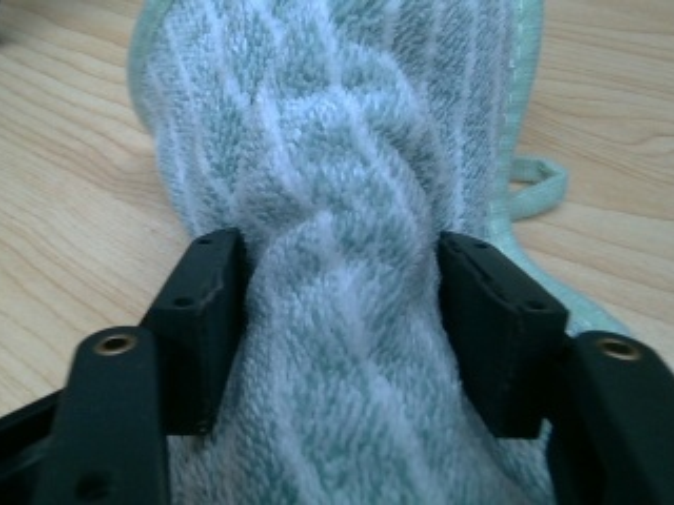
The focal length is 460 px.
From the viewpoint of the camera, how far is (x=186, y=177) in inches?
4.44

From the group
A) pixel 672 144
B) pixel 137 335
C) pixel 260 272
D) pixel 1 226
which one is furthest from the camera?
pixel 672 144

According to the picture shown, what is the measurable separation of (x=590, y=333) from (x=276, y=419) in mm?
50

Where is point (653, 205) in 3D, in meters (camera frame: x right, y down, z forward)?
(0.099, -0.015, 0.151)

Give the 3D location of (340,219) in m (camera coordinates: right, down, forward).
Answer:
(0.000, -0.006, 0.085)

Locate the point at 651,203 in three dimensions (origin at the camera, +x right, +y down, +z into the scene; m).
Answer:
(0.099, -0.016, 0.152)

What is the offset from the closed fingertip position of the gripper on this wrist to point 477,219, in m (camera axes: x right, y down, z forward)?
(0.036, -0.015, 0.009)

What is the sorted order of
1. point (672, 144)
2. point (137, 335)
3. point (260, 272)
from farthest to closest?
point (672, 144), point (260, 272), point (137, 335)

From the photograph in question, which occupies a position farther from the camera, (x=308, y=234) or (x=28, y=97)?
(x=28, y=97)

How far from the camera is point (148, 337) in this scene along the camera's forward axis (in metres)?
0.067

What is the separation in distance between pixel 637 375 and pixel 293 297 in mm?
52

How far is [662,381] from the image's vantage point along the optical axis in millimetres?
64

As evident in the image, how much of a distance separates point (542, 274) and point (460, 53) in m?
0.064

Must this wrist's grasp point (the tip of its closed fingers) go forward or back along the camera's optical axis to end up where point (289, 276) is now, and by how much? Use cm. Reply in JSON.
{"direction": "back", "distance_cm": 2.9}

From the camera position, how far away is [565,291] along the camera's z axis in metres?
0.127

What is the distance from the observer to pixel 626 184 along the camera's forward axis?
0.156m

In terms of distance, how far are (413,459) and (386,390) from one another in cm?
1.1

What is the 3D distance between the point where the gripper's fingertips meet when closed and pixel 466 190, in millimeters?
40

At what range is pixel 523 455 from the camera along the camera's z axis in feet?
0.288

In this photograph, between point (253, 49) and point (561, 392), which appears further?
point (253, 49)

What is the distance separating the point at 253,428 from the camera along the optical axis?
0.074m

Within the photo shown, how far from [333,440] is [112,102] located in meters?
0.160

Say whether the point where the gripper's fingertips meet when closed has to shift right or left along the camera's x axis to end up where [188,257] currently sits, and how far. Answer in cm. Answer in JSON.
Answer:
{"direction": "left", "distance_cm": 2.8}

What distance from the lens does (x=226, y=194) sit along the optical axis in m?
0.102

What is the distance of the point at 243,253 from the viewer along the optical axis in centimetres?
9.6

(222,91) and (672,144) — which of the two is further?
(672,144)

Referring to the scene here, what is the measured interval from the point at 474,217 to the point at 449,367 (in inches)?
1.94
